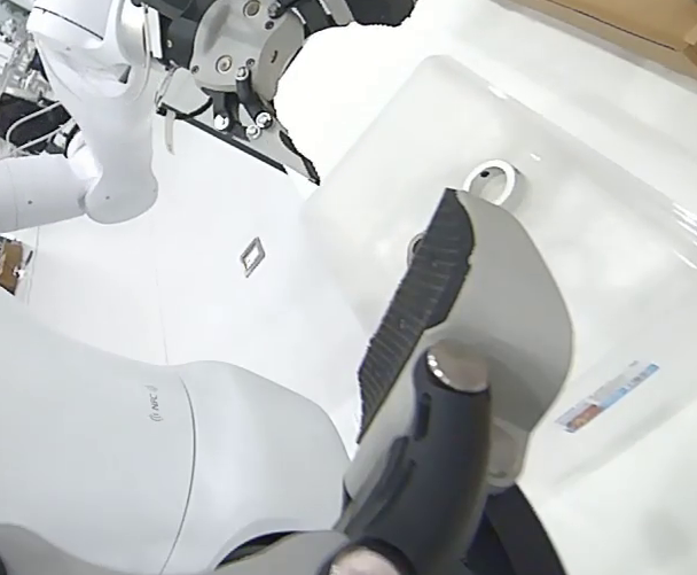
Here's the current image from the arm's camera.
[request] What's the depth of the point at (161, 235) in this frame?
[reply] 262.2 cm
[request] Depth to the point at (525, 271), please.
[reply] 9.2 cm
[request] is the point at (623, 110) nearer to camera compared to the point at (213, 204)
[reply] Yep
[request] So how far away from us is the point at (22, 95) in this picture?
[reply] 301.7 cm
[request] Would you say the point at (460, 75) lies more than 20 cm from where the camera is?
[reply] Yep
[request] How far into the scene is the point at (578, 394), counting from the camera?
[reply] 44.0 cm
